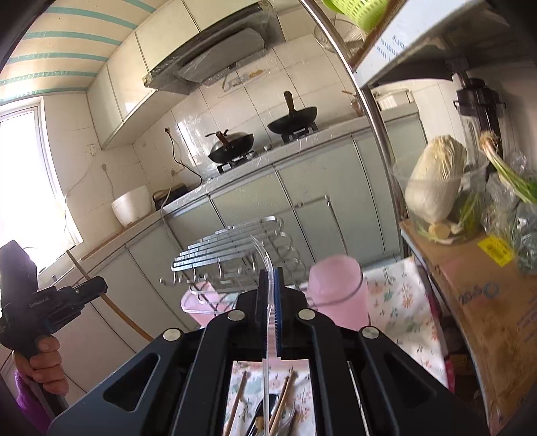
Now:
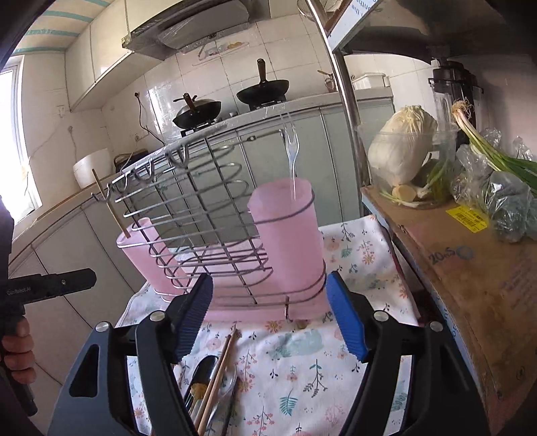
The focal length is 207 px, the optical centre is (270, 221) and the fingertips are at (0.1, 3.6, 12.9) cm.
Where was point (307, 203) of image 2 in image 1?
[357, 285]
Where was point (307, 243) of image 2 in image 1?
[357, 317]
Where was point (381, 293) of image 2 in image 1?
[416, 336]
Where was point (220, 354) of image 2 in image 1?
[280, 393]
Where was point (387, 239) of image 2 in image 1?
[424, 279]
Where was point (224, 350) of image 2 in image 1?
[284, 389]
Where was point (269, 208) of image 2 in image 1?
[325, 290]
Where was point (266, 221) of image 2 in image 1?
[324, 304]
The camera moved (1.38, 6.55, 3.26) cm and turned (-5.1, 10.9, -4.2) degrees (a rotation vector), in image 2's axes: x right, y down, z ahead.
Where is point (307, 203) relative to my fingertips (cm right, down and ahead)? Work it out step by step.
In image 1: (357, 285)
Lens distortion: too large to triangulate
Estimated depth: about 16.8 cm
Right of the camera = (x - centre x) * depth / focal length = (307 - 270) * 16.8 / 207 = 3.0 cm
Down from the camera = (y - centre y) * depth / focal length = (203 - 221) * 16.8 / 207 = -1.5 cm
From the fingertips = (right, down, depth) - fingertips = (3.0, -1.5, 16.8) - (0.1, 3.6, 12.9) = (2.9, -5.1, 3.9) cm
Between the fingers? no
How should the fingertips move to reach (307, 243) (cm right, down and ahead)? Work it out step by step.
In image 1: (357, 317)
Lens distortion: too large to triangulate
Estimated depth: about 18.7 cm
Right of the camera = (x - centre x) * depth / focal length = (307 - 270) * 18.7 / 207 = 3.3 cm
Down from the camera = (y - centre y) * depth / focal length = (243 - 221) * 18.7 / 207 = 2.0 cm
From the fingertips = (right, down, depth) - fingertips = (3.3, 2.0, 18.7) - (0.1, 3.6, 12.9) = (3.2, -1.6, 5.8) cm
Between the fingers? no
